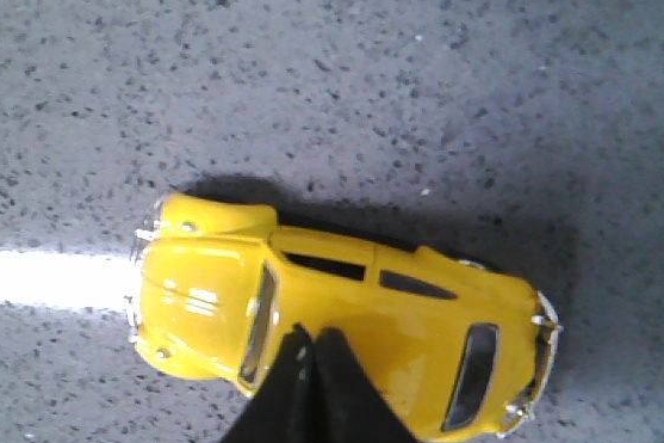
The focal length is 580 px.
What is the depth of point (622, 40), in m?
0.153
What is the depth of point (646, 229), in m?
0.158
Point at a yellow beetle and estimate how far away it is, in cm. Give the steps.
Pixel: (451, 337)
Opposite edges: (137, 269), (547, 374)
Span in the image = √((547 − 137)² + (374 − 269)²) = 423 px
Real span ≈ 10.2 cm
Distance = focal length × real span ÷ span in the image = 580 × 10.2 ÷ 423 = 14.0 cm
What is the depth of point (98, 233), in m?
0.172
